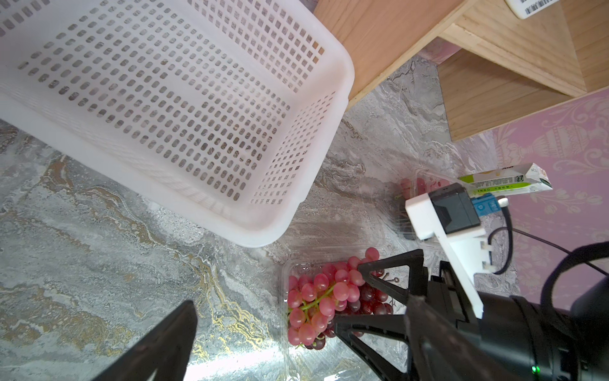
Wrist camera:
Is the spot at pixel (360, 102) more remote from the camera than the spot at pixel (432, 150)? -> no
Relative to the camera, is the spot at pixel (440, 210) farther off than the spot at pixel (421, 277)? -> no
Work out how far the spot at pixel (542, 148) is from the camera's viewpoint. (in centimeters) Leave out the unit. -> 59.9
